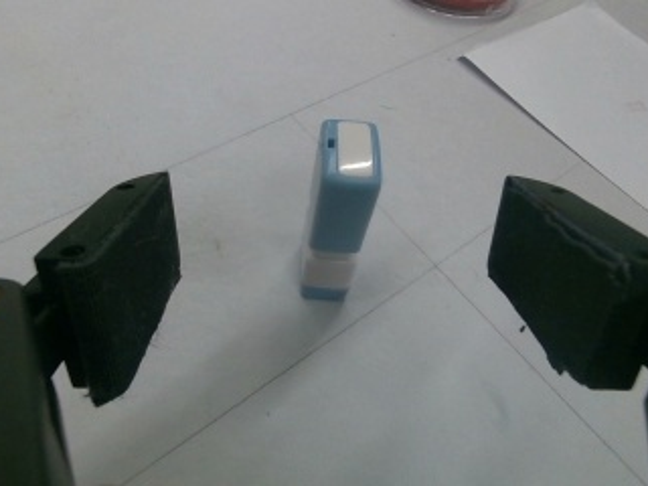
Ranking point 57,140 and point 280,446 by depth, the farther comes out as point 57,140.
A string stretched from point 138,424 to point 280,446 would measure 40 mm.
Of point 138,424 and point 543,79, the camera is closer to point 138,424.
The scene depth at point 387,462 is 124 mm.
The z-distance from the camera to point 187,201 is 161 mm.
The camera is separated from point 250,142 by 180 mm.
The direct distance between point 250,142 and point 57,140 works out to 76 mm.
